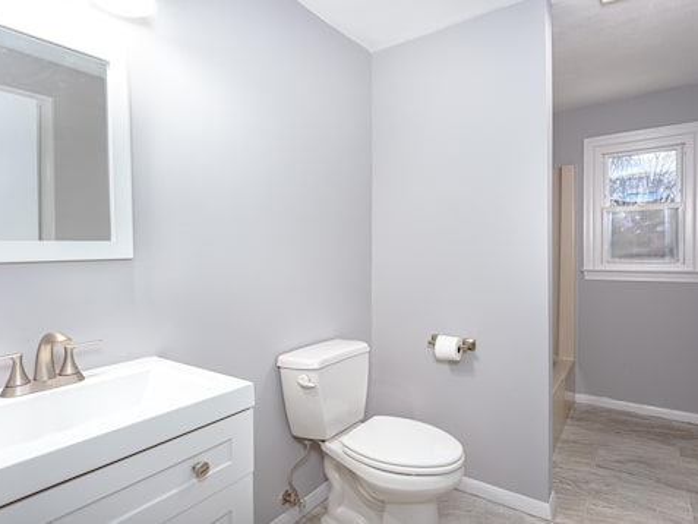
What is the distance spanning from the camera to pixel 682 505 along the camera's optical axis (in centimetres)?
190

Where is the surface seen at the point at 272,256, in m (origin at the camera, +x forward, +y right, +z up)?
(1.78, -0.32, 0.02)

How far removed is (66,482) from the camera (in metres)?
0.76

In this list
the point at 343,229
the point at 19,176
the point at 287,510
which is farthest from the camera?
the point at 343,229

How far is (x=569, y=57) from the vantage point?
240 cm

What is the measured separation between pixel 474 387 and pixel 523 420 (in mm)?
257

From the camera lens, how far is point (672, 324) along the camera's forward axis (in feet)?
9.34

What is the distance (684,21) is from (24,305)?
300 cm

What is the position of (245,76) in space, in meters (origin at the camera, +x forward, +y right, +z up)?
(1.66, -0.41, 0.73)

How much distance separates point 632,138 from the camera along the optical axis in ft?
9.73

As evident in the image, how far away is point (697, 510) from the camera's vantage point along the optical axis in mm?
1861

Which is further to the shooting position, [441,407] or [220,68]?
[441,407]

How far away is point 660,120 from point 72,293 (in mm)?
3613

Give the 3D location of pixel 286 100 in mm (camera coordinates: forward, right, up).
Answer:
(1831, -272, 711)

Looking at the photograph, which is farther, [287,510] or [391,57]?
[391,57]

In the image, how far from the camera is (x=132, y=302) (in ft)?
4.35

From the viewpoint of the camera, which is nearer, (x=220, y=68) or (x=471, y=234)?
(x=220, y=68)

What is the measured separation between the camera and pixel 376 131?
2.32 meters

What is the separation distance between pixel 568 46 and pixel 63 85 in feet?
7.91

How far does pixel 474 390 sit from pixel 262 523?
1114mm

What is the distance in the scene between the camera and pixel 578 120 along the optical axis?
322 centimetres

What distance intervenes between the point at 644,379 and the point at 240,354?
297 cm

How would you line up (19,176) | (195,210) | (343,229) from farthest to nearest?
(343,229), (195,210), (19,176)
